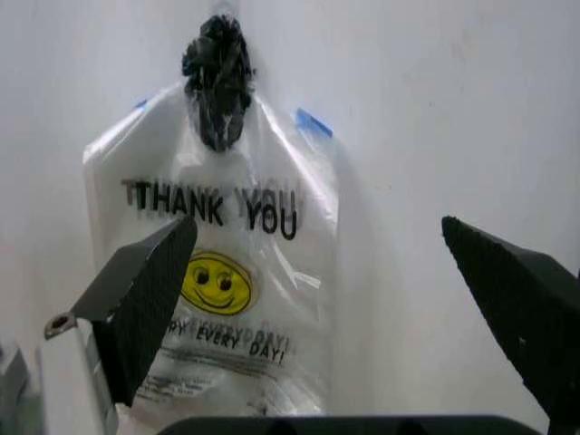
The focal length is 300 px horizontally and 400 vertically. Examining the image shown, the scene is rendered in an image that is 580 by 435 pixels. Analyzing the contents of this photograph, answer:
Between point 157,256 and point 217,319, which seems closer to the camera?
point 157,256

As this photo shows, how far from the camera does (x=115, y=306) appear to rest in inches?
2.83

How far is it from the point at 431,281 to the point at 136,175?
1.402 ft

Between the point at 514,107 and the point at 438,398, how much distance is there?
0.326m

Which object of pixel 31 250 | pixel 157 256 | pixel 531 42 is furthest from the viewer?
pixel 31 250

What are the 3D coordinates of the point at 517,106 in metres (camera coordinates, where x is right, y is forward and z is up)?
(0.298, 0.378, 0.111)

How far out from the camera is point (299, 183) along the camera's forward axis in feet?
1.172

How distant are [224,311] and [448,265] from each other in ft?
1.048

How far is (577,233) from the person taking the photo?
1.287 ft

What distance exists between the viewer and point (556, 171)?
0.384 m

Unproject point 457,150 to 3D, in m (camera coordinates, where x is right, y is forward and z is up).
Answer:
(0.228, 0.392, 0.070)

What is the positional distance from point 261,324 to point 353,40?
0.311 meters

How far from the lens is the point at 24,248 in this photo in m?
0.477

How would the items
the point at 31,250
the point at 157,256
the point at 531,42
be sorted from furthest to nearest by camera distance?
the point at 31,250 > the point at 531,42 > the point at 157,256

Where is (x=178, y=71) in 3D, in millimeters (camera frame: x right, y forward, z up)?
(-154, 414, 158)

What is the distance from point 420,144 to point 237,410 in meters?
0.374

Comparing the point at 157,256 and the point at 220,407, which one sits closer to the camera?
the point at 157,256

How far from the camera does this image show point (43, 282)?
1.583 feet

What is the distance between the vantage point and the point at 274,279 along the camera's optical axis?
0.389 m

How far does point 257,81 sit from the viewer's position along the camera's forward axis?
15.86 inches

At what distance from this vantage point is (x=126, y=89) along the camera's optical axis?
1.396 ft

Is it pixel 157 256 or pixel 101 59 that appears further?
pixel 101 59

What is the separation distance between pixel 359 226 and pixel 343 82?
0.489ft
